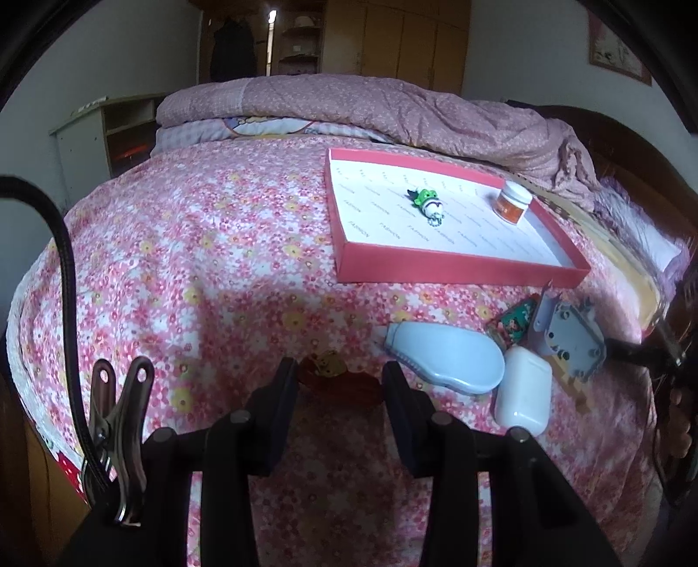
measured distance the small brown toy at (336, 377) to the bunched pink quilt at (392, 104): 851 millimetres
the white bottle at (523, 392) distance to camera: 119 millimetres
distance from camera to the red tray at (458, 266): 170 millimetres
depth offset the bunched pink quilt at (392, 104) relative to the orange label at (514, 202): 405 millimetres
greater camera distance (the small brown toy at (336, 377), the point at (419, 280)): The point at (419, 280)
